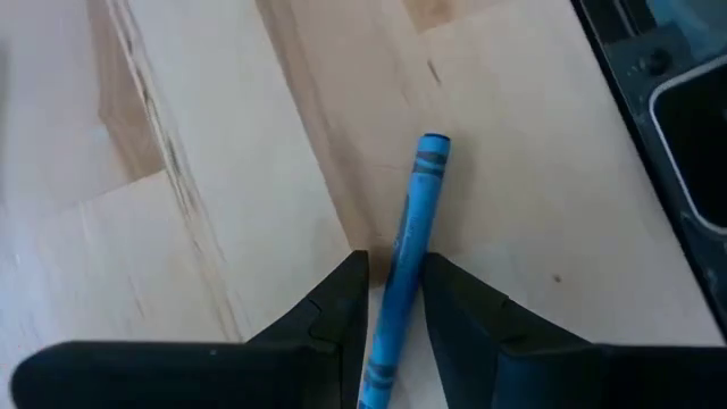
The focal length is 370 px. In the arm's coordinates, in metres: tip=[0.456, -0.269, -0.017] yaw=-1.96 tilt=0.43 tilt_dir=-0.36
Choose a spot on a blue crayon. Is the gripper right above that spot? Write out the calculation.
Blue crayon: pixel (433, 151)
Spot straight below the gripper: (399, 271)
Offset right in the image ≈ 0.007 m
Offset up in the image ≈ 0.031 m
Image right, in the arm's axes = (cos(yaw), sin(yaw)) = (cos(-1.96), sin(-1.96)) = (-0.379, -0.925)
Image up, in the arm's axes = (-sin(yaw), cos(yaw)) = (0.925, -0.379)
Move = offset right * image right + offset up * image up = 0.007 * (-0.379, -0.925) + 0.031 * (0.925, -0.379) = (0.026, -0.018) m
Goal = tip + move = (0.456, -0.269) + (0.026, -0.018) = (0.482, -0.287) m
Distance to move = sqrt(0.026^2 + (-0.018)^2) = 0.032 m
Lined up (within 0.02 m)? 0.032 >= 0.02, so no
